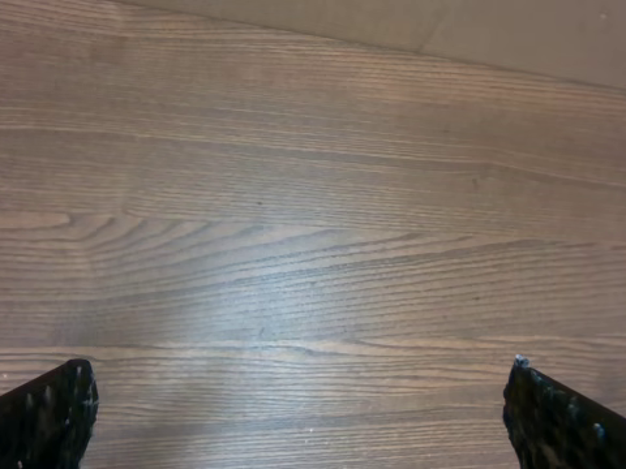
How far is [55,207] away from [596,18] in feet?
2.18

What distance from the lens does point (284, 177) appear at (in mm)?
471

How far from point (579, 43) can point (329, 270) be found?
1.536 ft

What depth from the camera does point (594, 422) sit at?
2.71 inches

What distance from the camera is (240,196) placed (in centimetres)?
45.1

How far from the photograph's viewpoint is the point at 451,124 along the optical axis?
0.56 metres

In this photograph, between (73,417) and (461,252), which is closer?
(73,417)

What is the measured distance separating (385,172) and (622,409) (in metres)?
0.41

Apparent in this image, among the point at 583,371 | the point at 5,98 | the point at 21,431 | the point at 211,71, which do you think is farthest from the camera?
the point at 583,371

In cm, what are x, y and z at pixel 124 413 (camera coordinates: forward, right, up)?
(36.8, -16.6, -15.8)

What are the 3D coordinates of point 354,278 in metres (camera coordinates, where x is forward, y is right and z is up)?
(0.462, 0.044, -0.047)

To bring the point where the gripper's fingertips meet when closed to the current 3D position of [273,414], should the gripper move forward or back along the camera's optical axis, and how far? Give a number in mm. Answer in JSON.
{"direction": "forward", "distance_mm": 307}

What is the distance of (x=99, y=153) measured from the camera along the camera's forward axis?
0.42m

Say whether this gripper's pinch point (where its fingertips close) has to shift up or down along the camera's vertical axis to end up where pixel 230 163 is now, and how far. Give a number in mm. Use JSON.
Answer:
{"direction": "up", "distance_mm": 111}

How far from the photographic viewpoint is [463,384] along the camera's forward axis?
18.30 inches

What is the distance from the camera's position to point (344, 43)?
0.55m

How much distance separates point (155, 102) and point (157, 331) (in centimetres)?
24.2

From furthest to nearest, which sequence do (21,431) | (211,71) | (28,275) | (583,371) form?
(583,371) → (211,71) → (28,275) → (21,431)

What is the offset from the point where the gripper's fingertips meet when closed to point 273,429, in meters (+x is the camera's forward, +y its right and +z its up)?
(0.304, -0.035, -0.150)

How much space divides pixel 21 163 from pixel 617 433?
1.563 feet

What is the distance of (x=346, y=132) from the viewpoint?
0.51 m

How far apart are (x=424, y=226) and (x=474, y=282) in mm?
88

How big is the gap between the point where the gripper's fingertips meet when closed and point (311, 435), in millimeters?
350

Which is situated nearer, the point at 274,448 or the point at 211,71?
the point at 274,448

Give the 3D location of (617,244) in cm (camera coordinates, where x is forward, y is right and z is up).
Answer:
(58.4, 41.9, -1.3)

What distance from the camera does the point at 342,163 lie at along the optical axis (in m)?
0.50

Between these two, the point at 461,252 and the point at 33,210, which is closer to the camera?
the point at 33,210
